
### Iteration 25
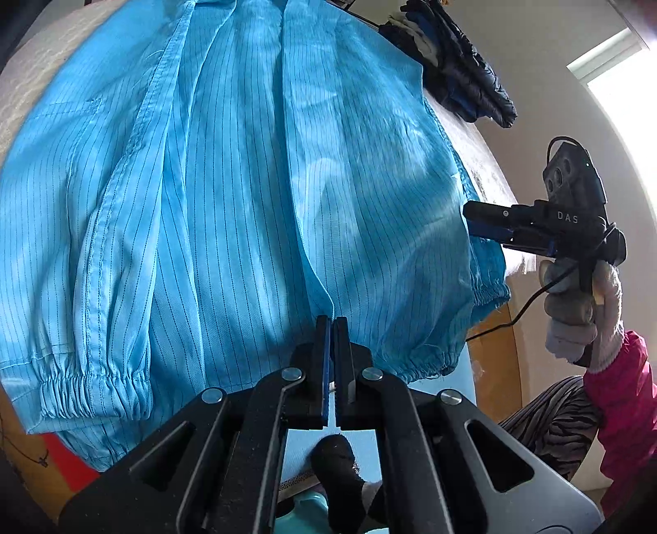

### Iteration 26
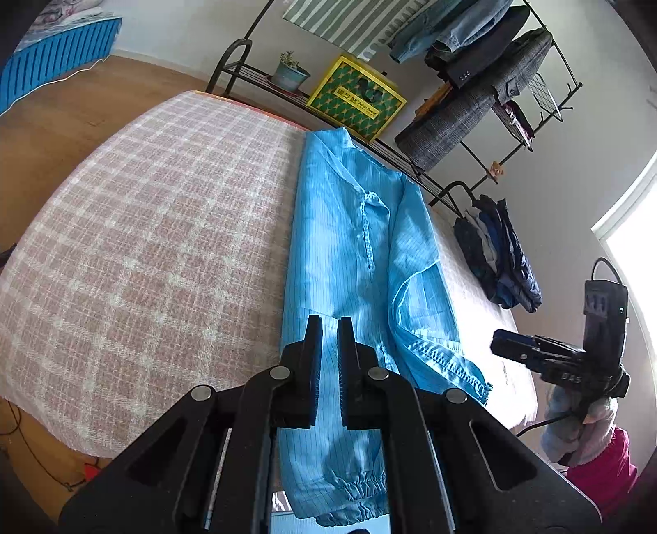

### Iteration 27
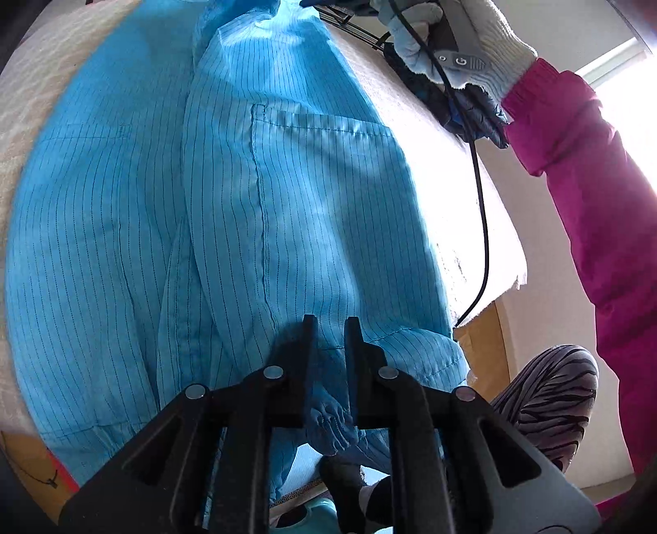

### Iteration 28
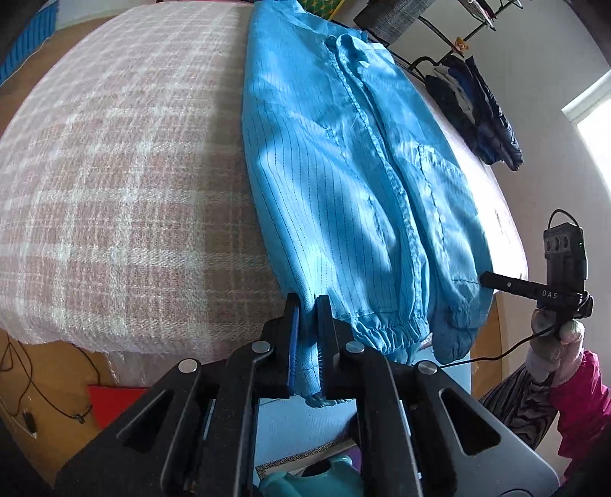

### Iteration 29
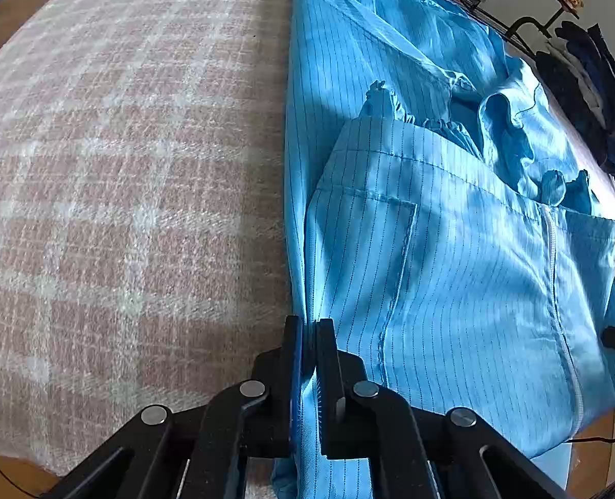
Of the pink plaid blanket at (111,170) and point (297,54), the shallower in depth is the pink plaid blanket at (111,170).
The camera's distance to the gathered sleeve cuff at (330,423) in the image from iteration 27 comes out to 9.9 cm.
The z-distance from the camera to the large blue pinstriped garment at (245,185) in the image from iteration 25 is 12.8 cm.
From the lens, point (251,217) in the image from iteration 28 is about 14.2 cm away.
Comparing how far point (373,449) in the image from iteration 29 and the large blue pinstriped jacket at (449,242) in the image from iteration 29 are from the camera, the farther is the large blue pinstriped jacket at (449,242) in the image from iteration 29.
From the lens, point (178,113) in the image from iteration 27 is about 11.8 cm away.
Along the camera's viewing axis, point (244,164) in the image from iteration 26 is 33.9 cm out.
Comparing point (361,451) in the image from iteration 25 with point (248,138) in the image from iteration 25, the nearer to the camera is point (248,138) in the image from iteration 25.
